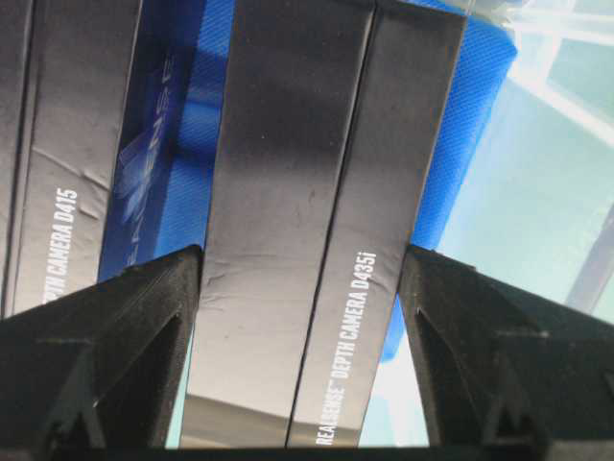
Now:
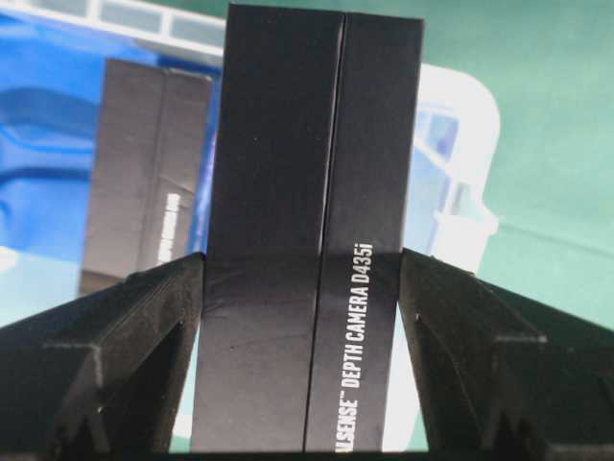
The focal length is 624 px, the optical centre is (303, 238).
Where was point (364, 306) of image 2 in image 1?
moved
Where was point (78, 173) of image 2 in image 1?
out of view
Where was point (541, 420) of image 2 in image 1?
on the gripper
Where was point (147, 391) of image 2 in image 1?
on the gripper
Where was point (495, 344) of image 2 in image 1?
on the gripper
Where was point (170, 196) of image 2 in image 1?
[56, 198]
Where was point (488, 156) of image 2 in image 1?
out of view
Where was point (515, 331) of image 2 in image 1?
on the gripper
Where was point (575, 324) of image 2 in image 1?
on the gripper
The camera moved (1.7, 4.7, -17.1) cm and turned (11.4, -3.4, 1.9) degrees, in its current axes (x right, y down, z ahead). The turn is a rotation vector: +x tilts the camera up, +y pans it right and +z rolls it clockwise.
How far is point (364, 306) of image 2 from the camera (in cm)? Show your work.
In image 1: it moved, so can't triangulate
Depth by eye ≈ 14.3 cm
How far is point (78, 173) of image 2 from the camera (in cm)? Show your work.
In image 1: out of view, so can't triangulate
Depth by eye ≈ 42.9 cm
